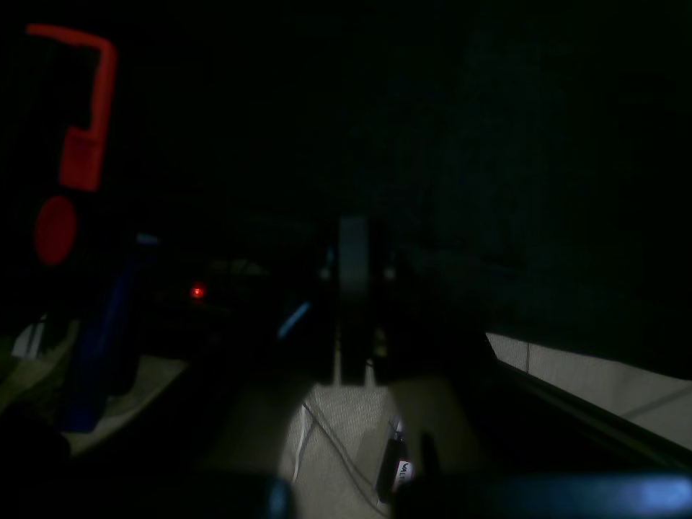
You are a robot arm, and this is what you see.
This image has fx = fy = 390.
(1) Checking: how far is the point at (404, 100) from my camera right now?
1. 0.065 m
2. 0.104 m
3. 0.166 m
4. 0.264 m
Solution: 3
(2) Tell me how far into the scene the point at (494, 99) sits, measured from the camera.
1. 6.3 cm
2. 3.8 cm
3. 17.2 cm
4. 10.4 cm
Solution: 3
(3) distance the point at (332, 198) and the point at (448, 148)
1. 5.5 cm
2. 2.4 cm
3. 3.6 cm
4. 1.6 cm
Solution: 1
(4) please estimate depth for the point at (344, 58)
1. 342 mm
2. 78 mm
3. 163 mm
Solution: 3
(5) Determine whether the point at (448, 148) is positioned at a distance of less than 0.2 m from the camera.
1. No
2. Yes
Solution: 2
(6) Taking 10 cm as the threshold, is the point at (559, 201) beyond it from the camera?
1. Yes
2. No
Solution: 1
